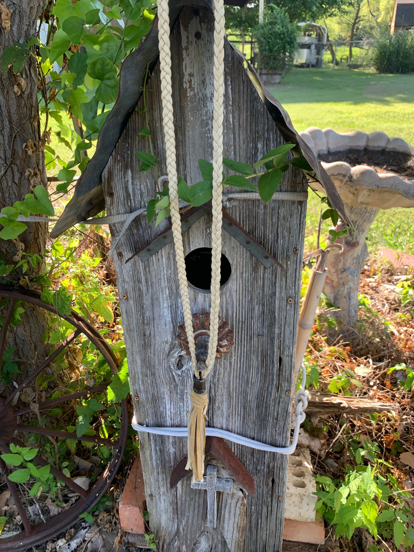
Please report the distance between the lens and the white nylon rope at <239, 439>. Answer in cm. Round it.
75 centimetres
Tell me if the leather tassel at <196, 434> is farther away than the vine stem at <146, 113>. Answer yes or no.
yes
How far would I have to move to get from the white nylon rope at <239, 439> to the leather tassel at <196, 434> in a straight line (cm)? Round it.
9 centimetres
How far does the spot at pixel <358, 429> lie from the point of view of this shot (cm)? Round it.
108 centimetres
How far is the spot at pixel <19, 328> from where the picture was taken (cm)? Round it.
91 centimetres
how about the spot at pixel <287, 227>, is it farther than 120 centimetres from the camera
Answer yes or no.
no
